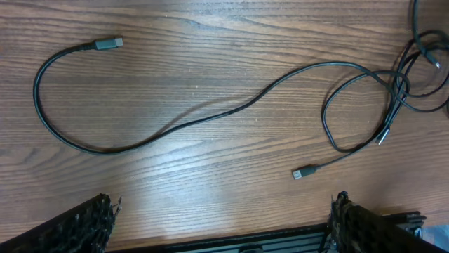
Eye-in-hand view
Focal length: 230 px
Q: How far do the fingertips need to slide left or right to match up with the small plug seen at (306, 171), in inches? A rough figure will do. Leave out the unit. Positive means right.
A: 5
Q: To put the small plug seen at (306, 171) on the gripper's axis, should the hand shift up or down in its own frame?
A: down
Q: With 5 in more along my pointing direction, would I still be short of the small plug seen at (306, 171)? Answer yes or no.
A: yes
